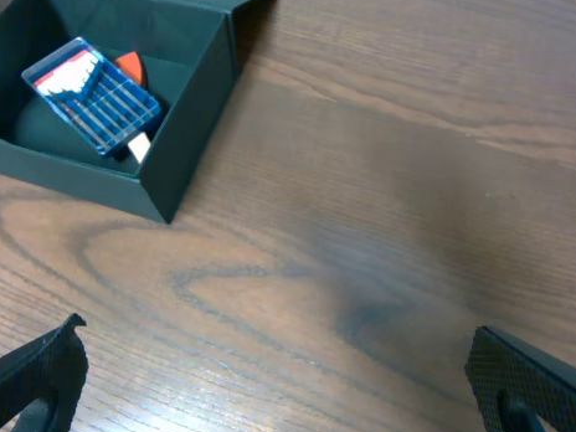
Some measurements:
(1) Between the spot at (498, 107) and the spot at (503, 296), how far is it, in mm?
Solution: 198 millimeters
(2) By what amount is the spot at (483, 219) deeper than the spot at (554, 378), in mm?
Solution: 286 millimeters
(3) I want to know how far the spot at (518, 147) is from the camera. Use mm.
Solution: 391 millimeters
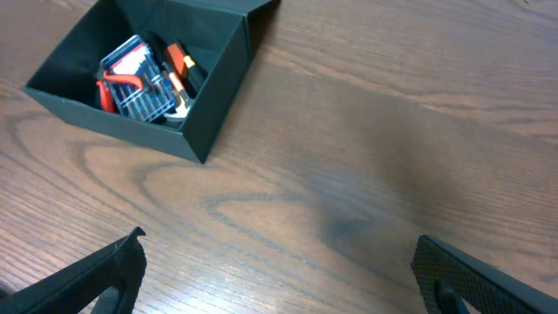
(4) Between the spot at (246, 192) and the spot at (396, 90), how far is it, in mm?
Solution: 254 millimeters
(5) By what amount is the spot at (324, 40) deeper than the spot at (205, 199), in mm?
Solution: 112 millimeters
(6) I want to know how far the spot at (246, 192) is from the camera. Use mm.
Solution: 335 millimeters
